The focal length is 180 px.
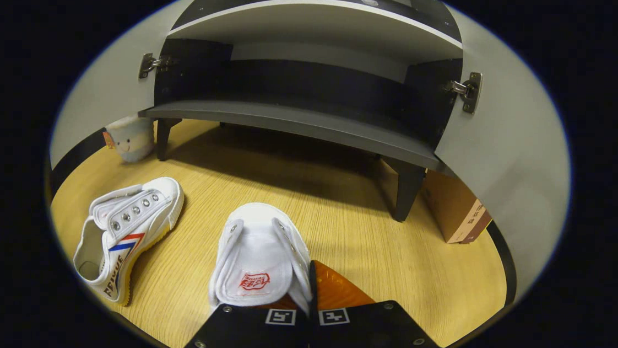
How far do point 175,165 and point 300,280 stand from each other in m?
0.321

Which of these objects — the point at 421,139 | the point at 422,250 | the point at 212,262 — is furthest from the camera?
the point at 421,139

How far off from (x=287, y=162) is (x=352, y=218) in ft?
0.585

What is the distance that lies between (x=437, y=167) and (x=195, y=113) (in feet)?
1.051

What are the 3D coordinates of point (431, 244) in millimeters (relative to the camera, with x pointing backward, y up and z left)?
(-210, -124, -196)

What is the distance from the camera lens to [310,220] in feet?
0.744

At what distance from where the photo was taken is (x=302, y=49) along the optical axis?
36.0 centimetres

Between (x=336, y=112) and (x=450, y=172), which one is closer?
(x=450, y=172)

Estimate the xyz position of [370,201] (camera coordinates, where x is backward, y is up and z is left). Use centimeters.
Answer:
(-28.5, -5.3, -10.5)

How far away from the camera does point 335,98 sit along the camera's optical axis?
418 mm

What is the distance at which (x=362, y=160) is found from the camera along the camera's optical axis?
1.378 feet

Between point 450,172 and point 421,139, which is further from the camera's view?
point 421,139

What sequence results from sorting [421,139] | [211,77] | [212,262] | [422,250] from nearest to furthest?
[212,262] < [422,250] < [421,139] < [211,77]

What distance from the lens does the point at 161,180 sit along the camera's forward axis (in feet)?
0.565

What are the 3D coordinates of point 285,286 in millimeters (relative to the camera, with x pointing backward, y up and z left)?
(-89, -80, 14)

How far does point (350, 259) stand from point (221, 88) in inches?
22.24

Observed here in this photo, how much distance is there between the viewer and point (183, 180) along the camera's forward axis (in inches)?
9.48

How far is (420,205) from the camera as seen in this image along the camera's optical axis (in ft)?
0.968

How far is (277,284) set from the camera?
0.301 feet

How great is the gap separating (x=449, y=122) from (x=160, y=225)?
1.156 ft

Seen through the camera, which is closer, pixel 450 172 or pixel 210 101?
pixel 450 172

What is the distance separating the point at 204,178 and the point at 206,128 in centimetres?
27.6

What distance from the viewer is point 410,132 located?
27.5 centimetres
